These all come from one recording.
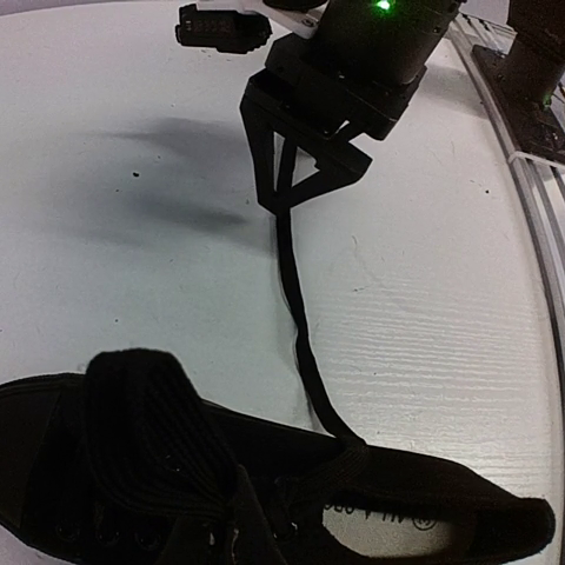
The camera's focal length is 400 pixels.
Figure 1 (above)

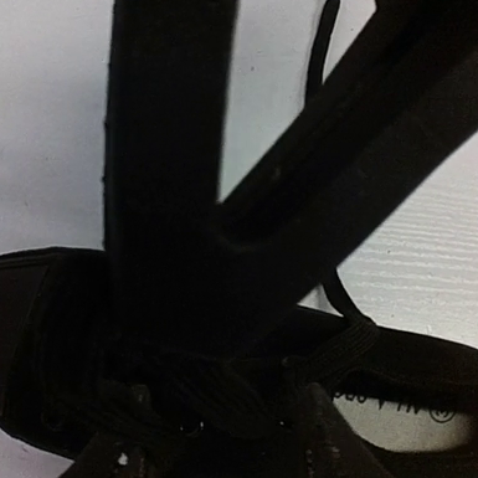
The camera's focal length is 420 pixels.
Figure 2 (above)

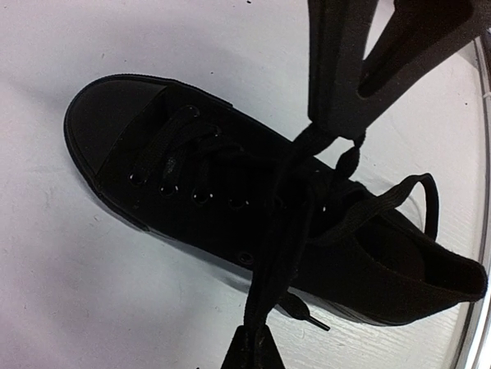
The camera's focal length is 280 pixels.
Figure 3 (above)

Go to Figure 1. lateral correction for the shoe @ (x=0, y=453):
left: 9.3 cm
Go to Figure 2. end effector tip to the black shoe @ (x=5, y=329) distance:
9.4 cm
